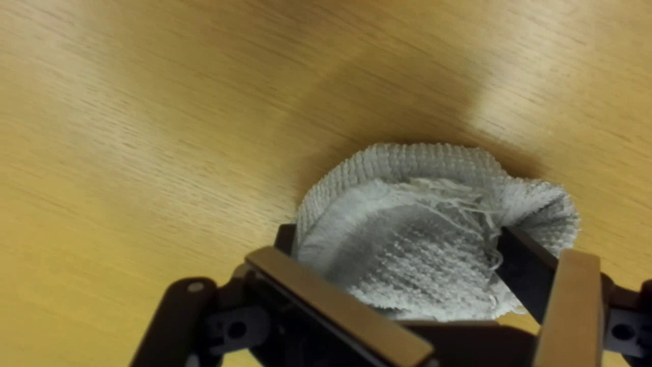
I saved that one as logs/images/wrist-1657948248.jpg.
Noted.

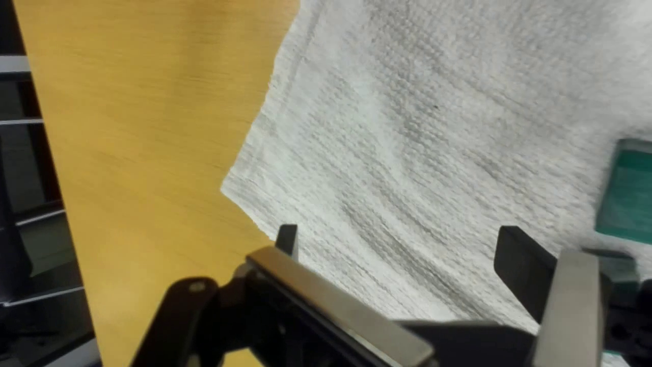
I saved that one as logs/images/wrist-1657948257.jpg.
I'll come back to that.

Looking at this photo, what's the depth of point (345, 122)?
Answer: 25.5 centimeters.
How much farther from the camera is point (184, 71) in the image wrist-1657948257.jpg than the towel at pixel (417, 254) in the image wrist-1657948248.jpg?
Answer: 17.8 centimeters.
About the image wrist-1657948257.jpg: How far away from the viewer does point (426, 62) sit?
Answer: 21.2 centimeters.
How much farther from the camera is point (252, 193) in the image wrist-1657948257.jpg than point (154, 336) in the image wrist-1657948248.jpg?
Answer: 24.8 centimeters.
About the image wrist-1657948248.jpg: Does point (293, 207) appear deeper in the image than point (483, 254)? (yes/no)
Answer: Yes.
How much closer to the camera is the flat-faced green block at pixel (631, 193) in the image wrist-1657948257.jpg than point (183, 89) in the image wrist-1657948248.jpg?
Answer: 3.9 centimeters.
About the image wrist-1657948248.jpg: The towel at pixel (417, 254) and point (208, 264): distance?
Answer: 17.2 centimeters.
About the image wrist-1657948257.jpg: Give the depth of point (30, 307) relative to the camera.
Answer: 321.9 centimeters.
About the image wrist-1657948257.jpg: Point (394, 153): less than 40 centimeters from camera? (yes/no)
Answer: Yes.
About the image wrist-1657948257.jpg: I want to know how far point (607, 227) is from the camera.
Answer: 18.2 centimeters.
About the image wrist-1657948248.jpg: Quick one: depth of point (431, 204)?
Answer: 16.1 centimeters.
